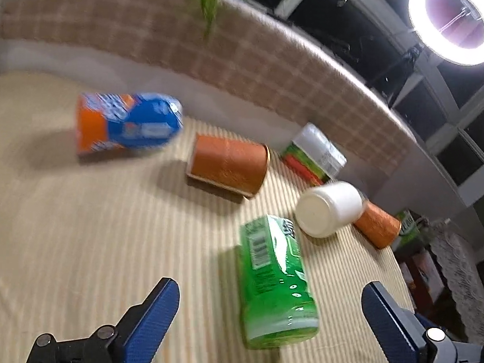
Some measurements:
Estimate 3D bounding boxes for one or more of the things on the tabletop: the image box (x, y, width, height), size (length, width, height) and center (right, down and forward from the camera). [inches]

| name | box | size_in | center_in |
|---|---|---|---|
| green bottle | [239, 215, 80, 134] | [4.7, 1.9, 2.6] | [0.8, 3.7, 8.3] |

